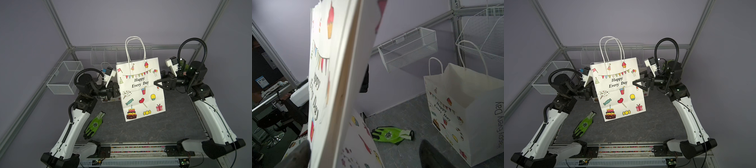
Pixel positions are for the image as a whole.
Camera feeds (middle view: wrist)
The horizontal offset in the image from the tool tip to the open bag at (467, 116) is eleven inches right.
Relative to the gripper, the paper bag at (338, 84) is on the left.
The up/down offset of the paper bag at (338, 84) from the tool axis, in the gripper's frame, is two inches up.
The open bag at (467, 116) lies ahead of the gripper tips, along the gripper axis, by eight inches.
